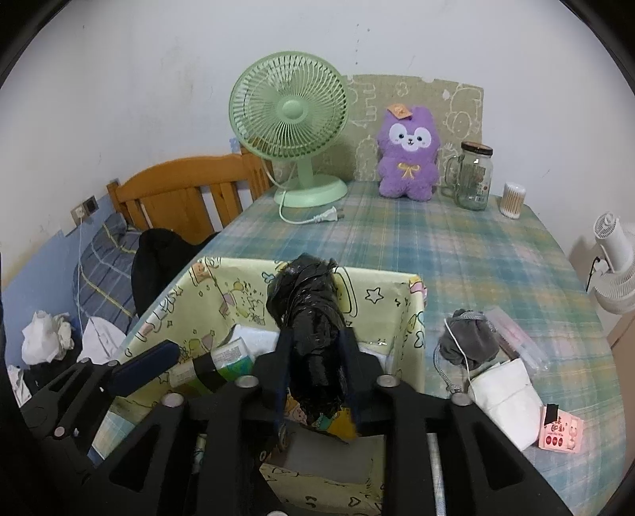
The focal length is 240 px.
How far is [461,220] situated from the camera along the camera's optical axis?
1.334 ft

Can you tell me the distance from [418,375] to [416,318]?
0.038 meters

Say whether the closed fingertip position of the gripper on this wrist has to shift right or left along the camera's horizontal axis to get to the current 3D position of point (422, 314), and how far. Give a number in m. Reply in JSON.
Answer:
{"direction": "right", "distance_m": 0.065}

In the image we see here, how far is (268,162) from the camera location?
24.70 inches

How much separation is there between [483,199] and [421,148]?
0.171 meters

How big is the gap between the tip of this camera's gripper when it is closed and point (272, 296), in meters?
0.035

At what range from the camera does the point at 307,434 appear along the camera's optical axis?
16.5cm

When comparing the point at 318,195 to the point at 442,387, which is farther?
the point at 318,195

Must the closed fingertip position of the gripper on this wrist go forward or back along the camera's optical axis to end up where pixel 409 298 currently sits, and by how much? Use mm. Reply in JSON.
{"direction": "forward", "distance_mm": 30}

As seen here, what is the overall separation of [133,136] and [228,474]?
3.702 ft

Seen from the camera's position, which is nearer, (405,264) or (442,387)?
(442,387)

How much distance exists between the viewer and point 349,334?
0.363ft

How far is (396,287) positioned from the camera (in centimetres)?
17.1

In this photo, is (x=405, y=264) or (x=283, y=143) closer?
(x=405, y=264)

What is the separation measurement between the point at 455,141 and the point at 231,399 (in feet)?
2.098

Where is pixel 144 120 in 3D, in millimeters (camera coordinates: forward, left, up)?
(615, 643, 573)

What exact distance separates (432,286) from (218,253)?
347 mm

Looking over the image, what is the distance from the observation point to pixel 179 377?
16.0 centimetres

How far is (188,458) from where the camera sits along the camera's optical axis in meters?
0.050

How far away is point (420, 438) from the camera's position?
0.050 metres

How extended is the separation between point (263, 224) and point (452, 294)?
357mm

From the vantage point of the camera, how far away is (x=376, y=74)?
0.411 metres

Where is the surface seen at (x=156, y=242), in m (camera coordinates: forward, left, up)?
(0.694, 0.537, 0.103)

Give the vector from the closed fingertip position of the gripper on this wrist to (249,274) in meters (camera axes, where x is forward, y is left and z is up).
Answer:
(0.075, 0.058, 0.036)

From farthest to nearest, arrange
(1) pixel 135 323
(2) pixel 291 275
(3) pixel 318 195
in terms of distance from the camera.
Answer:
(1) pixel 135 323 > (3) pixel 318 195 > (2) pixel 291 275

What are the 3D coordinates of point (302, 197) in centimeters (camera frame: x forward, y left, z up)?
(51.0, 2.9, 16.3)

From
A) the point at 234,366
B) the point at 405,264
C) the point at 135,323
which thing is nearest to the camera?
the point at 234,366
